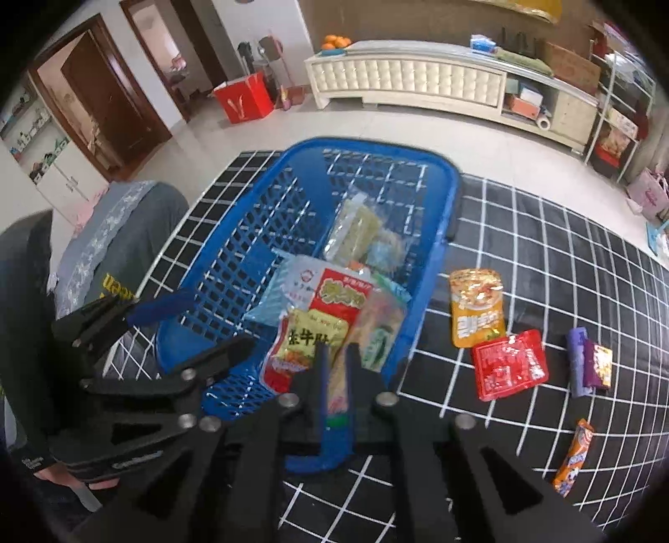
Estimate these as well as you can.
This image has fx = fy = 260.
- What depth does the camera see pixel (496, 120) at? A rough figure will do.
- 101 cm
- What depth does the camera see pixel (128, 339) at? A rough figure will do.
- 34 cm
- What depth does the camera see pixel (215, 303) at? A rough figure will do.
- 22 cm
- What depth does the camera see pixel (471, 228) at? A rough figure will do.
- 30 cm
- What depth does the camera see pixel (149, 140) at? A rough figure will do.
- 212 cm
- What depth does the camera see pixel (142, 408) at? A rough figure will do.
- 8 cm
